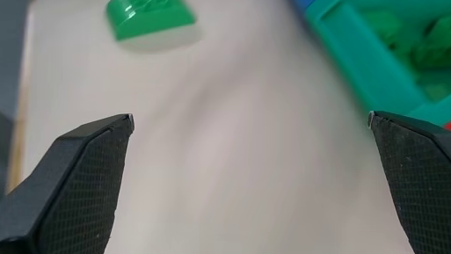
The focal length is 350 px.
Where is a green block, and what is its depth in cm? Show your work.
Pixel: (152, 9)
Endpoints: (108, 18), (183, 1)
Span in the image = √((183 - 108)² + (18 - 1)²) = 77 px
Physical span ≈ 5.5 cm
Depth = focal length · physical span / span in the image = 350 · 5.5 / 77 = 25.0 cm
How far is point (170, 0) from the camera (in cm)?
25.5
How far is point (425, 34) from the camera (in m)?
0.266
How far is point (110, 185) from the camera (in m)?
0.083
